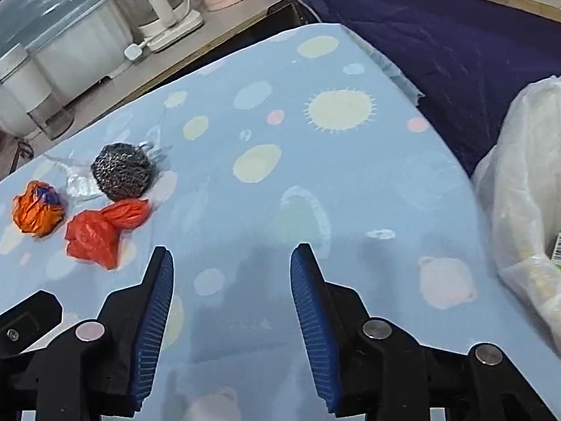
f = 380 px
distance camera to the grey steel wool ball: 363 millimetres
the grey steel wool ball width (real): 59 millimetres
depth of the trash bin: 239 millimetres
